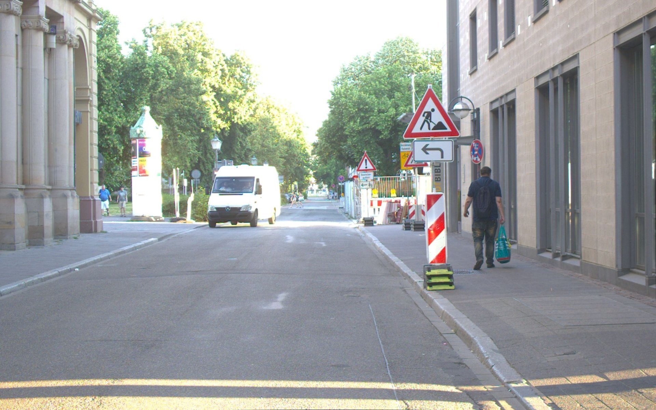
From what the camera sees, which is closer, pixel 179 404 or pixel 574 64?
pixel 179 404

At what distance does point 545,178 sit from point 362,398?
1389cm

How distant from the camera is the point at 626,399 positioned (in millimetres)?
8386

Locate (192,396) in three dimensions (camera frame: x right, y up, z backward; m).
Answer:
(-0.99, -1.44, -8.67)

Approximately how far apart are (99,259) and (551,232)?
9.71m

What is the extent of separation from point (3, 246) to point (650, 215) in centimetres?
1499

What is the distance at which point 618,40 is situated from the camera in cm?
1609

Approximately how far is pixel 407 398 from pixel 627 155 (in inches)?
323

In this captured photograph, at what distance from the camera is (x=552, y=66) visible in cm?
2109

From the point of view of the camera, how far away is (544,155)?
21953 millimetres

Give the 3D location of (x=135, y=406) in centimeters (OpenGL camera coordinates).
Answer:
(-134, -144, -827)

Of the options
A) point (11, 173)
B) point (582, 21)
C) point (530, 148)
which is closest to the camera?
point (582, 21)

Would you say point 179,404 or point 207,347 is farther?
point 207,347

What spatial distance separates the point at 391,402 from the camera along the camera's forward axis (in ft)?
28.2

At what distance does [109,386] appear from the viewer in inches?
359

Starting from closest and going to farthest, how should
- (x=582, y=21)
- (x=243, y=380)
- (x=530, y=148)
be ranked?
(x=243, y=380), (x=582, y=21), (x=530, y=148)

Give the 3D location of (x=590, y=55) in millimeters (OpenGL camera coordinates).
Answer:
(4067, 2223, -17999)

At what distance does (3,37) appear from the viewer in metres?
27.6

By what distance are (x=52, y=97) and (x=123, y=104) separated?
43988 millimetres

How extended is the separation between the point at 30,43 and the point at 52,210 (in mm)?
4337

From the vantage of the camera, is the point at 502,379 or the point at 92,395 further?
the point at 502,379

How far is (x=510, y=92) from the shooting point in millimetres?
26177

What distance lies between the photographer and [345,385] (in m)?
9.16
